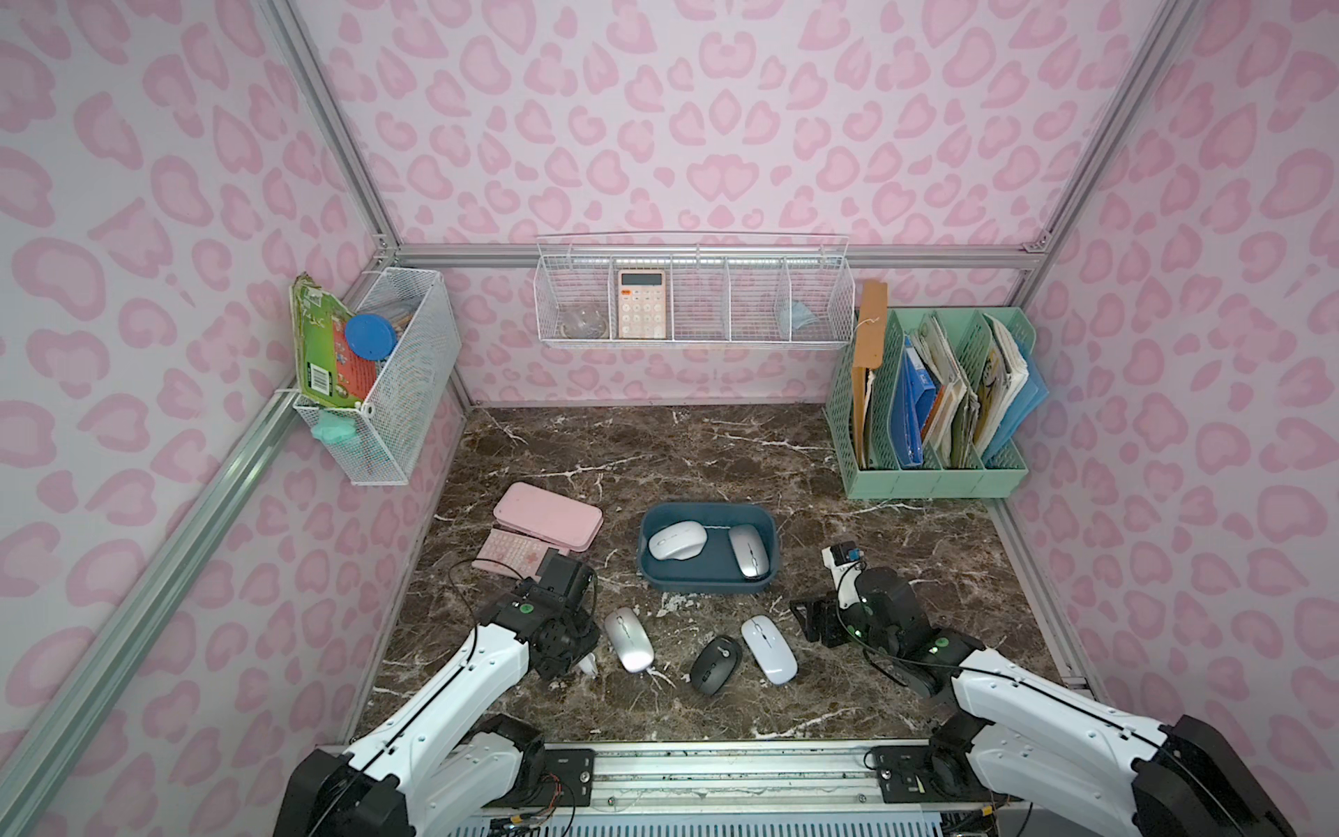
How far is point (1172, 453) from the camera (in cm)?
74.9
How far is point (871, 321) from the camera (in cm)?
88.0
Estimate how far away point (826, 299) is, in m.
1.024
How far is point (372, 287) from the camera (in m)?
0.865
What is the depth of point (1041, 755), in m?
0.574
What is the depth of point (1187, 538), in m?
0.731
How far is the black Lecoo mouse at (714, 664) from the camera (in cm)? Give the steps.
Endpoints: (699, 691), (729, 637)
Real size ≈ 9.5 cm
Size in pixels = sqrt((729 - 699)^2 + (691 - 637)^2) = 62 px
Focal length ≈ 520 px
Distance from the camera = focal length * real size / size in pixels = 520 * 9.5 / 62 = 79.7 cm
